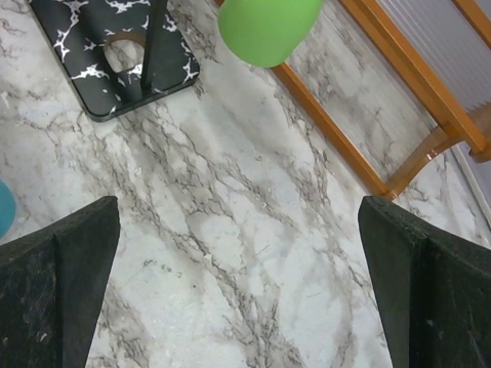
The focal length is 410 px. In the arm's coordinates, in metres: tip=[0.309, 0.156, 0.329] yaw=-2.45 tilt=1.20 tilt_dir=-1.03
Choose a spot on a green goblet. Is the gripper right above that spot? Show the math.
Green goblet: pixel (271, 8)
Spot straight below the gripper: (148, 250)
Gap right in the picture ≈ 0.067 m
Gap up in the picture ≈ 0.183 m
Picture right, in the arm's axes = (cos(yaw), sin(yaw)) = (cos(-2.45), sin(-2.45)) = (-0.770, -0.638)
Picture up, in the arm's axes = (-sin(yaw), cos(yaw)) = (0.638, -0.770)
Move = gap right · picture right + gap up · picture up = 0.067 · (-0.770, -0.638) + 0.183 · (0.638, -0.770) = (0.065, -0.184) m
New position = tip + move = (0.309, 0.156) + (0.065, -0.184) = (0.374, -0.028) m
Length of the move = √(0.065² + (-0.184)²) = 0.195 m
Lined up (within 0.02 m)? 0.195 ≥ 0.02, so no
